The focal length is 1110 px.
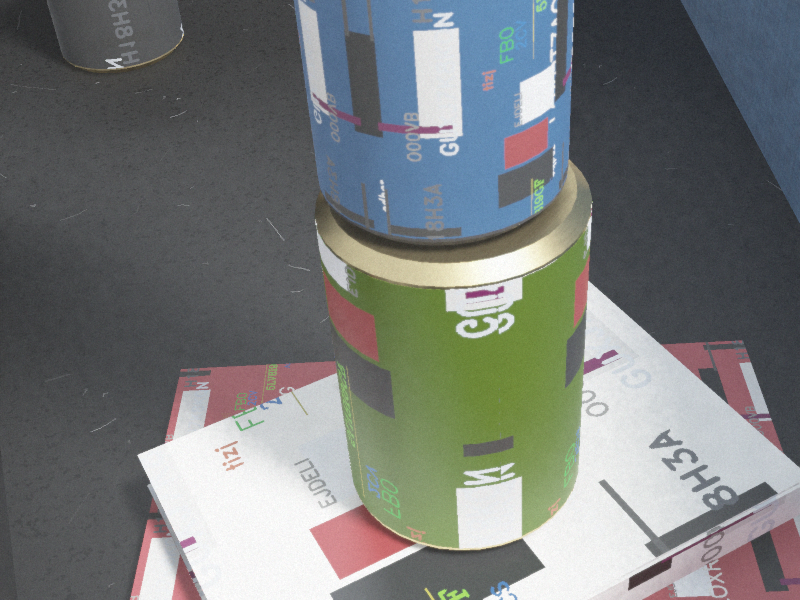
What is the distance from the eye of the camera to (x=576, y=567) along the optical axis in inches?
13.01

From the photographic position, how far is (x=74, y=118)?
61.5cm

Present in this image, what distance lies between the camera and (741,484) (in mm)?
350

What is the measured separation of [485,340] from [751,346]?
196 millimetres

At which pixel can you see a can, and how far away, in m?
[462, 371], 0.286 m

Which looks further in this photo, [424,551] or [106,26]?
[106,26]

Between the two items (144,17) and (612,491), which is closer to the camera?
(612,491)

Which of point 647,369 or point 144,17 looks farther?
point 144,17

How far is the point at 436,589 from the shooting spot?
328 millimetres

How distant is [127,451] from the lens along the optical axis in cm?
41.6

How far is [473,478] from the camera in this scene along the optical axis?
31.3 centimetres

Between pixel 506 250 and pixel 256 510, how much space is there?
0.448 ft

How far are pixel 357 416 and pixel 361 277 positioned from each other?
0.06 metres

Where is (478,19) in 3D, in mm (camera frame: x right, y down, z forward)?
(17, -59, 233)

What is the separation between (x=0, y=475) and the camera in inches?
15.91

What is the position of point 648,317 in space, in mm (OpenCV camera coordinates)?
(102, 7, 454)

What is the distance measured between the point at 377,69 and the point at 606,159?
323 mm

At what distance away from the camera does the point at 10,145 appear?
0.60 m
